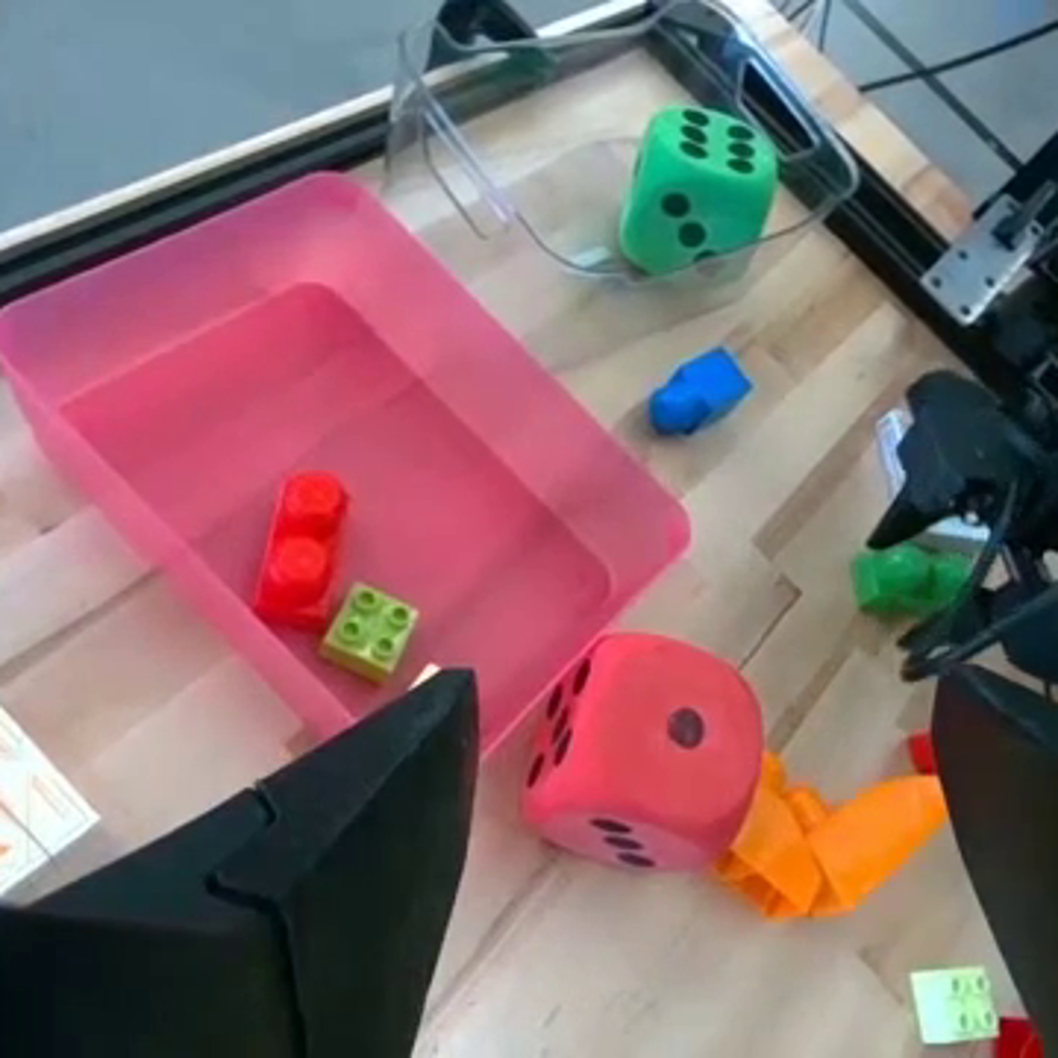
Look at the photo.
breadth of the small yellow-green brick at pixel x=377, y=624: 0.03m
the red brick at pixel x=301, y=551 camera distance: 0.40m
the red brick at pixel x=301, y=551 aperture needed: 0.03m
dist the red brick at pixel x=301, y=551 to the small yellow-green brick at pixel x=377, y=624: 0.05m
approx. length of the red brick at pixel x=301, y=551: 0.07m
